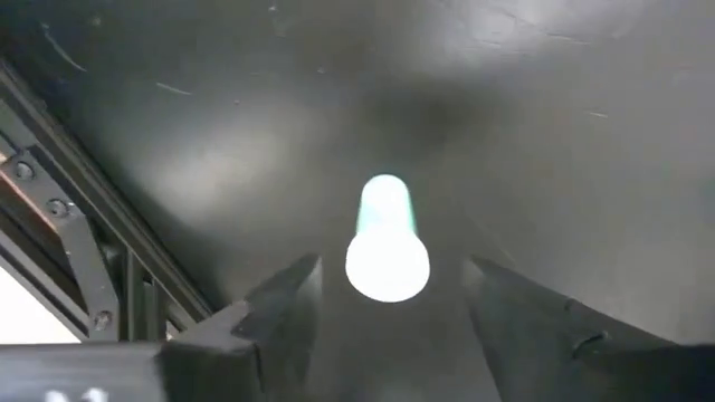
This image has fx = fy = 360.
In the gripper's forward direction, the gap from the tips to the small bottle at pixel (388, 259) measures 0.7 centimeters.
